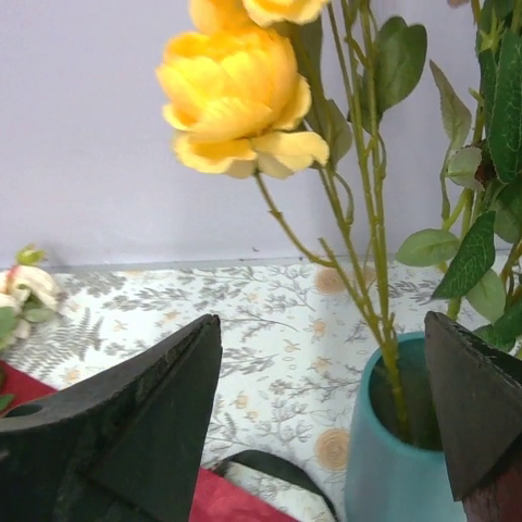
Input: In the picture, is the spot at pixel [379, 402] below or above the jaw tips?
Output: below
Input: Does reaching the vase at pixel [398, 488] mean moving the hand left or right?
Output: right
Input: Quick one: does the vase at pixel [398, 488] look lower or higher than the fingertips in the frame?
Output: lower
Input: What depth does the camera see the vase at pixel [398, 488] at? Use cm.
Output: 24.4
